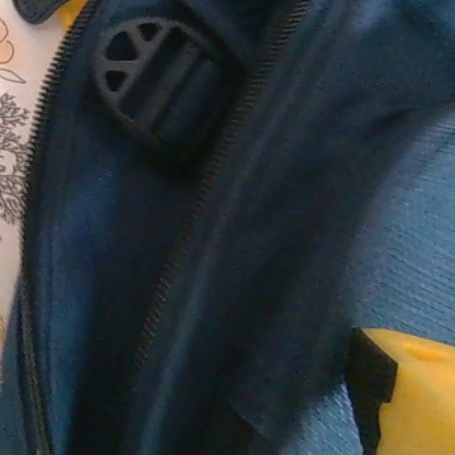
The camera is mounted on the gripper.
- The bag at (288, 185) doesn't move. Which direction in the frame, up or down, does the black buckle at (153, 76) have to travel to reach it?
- down
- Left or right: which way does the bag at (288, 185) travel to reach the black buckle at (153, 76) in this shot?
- left
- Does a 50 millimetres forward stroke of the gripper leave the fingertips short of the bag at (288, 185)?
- no
